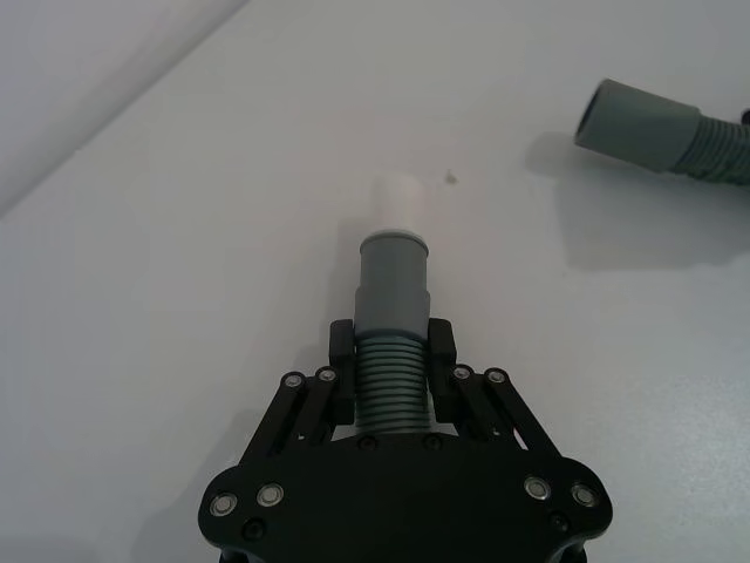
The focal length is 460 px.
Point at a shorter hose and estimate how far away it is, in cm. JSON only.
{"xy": [393, 280], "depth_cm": 16.4}
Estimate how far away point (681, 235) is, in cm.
20.7
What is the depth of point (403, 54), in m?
0.253
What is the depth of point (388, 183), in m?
0.203
